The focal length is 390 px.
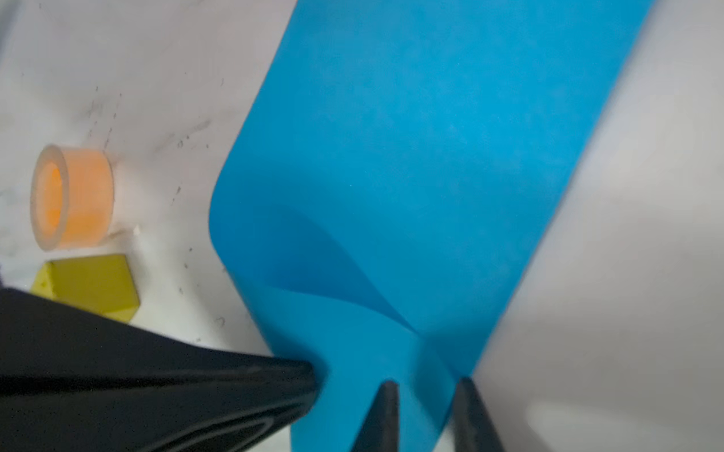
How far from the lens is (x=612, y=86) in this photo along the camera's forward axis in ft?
0.233

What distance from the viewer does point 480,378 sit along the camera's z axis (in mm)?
97

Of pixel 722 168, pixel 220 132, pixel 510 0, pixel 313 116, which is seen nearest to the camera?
pixel 722 168

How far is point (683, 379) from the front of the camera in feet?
0.225

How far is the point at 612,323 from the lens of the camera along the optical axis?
0.249ft

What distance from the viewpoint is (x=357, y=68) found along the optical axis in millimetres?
114

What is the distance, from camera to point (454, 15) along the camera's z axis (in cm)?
9.3

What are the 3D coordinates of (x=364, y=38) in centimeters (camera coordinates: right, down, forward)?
(0.1, -5.3, 11.2)

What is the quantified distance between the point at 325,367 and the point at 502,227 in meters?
0.071

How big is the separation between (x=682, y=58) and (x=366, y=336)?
10.1 centimetres

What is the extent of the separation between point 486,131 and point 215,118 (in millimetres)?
117

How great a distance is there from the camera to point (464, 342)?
9.8 cm

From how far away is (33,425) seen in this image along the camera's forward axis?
0.290 feet

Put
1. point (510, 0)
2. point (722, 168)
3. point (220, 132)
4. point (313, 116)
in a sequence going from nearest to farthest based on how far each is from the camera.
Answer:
1. point (722, 168)
2. point (510, 0)
3. point (313, 116)
4. point (220, 132)

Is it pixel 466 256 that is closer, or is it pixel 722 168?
pixel 722 168

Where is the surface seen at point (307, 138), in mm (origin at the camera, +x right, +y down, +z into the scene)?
(-17, -28, 128)

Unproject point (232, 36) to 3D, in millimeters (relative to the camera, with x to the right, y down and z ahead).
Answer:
(-50, -71, 154)

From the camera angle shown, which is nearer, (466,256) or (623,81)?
(623,81)

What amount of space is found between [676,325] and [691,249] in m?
0.014

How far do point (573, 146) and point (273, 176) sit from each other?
3.85 inches

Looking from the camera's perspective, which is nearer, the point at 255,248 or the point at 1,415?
the point at 1,415

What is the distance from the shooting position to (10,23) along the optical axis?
1.084 ft
